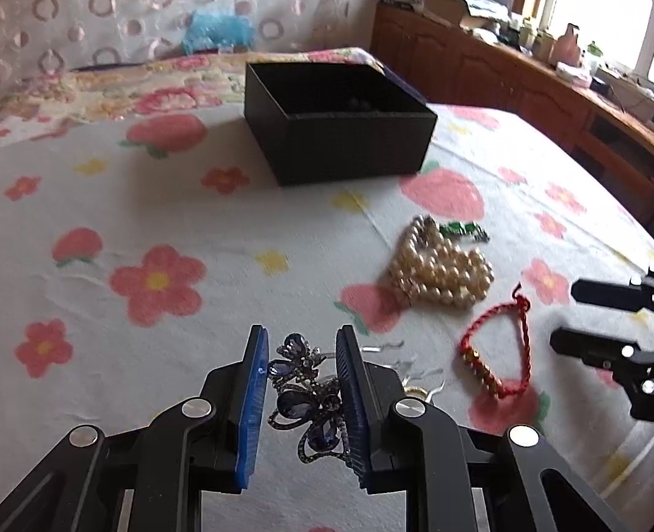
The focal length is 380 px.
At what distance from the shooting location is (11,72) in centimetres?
129.0

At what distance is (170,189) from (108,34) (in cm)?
196.5

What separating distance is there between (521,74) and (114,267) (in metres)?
1.629

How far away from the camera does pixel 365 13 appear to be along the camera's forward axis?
1.951 meters

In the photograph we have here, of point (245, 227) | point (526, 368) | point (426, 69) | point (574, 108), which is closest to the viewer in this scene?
point (526, 368)

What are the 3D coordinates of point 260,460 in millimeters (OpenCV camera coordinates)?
(-27, 82, 142)

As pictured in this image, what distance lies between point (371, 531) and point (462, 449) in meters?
0.093

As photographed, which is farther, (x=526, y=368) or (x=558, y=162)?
(x=558, y=162)

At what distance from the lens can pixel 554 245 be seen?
279mm

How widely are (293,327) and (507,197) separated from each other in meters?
0.243

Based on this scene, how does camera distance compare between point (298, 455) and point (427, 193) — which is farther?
point (427, 193)

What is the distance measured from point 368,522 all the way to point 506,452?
0.304 feet

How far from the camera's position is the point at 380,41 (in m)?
2.049

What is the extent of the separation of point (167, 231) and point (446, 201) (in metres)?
0.214

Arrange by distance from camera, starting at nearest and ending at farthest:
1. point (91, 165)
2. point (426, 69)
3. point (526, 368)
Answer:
point (526, 368) < point (91, 165) < point (426, 69)

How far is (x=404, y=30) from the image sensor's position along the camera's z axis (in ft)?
5.993

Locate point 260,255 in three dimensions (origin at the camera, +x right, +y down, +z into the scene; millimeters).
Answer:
(-40, -6, 222)

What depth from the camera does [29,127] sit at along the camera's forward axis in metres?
0.724

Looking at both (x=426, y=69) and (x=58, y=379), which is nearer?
(x=58, y=379)

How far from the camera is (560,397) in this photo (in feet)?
0.587

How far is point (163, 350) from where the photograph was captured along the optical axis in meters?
0.168

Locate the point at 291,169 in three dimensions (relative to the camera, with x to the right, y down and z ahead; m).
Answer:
(-0.025, -0.069, 0.262)

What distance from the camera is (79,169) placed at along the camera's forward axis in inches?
10.08
